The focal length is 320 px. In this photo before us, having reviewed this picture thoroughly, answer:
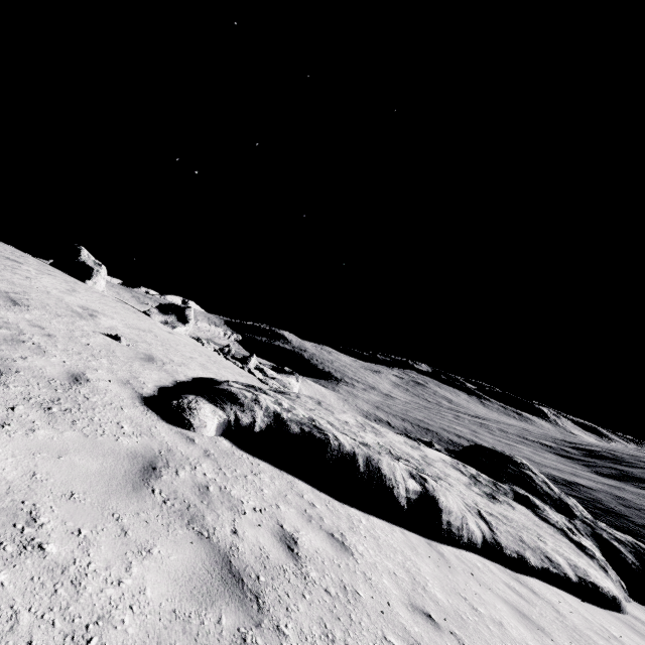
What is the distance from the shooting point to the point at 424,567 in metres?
5.46

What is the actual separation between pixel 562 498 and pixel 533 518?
17.9ft

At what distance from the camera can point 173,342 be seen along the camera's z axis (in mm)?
14812

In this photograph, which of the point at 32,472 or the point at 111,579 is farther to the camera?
the point at 32,472

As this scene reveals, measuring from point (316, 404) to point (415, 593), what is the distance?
11262mm

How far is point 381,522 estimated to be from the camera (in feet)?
21.2

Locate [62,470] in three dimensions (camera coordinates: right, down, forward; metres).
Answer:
(-2.55, 1.45, 3.17)

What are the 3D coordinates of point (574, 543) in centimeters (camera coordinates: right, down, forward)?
(988, 865, 1262)

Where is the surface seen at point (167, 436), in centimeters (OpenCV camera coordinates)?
(-241, 178, 502)

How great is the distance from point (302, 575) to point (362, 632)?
77 cm

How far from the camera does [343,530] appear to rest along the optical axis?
5.18 metres

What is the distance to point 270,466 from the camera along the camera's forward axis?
6133mm

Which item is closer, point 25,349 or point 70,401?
point 70,401

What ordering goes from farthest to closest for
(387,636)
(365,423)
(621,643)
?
(365,423), (621,643), (387,636)

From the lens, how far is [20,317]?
6.49m

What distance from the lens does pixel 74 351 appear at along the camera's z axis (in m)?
6.33

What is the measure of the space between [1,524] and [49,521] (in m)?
0.30

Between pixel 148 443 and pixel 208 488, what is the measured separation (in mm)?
1072

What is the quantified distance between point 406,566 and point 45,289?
12387 millimetres

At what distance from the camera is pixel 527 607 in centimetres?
624

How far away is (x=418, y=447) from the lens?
16.3 meters

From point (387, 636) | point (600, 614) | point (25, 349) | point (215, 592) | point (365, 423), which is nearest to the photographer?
point (215, 592)

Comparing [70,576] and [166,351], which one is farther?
[166,351]
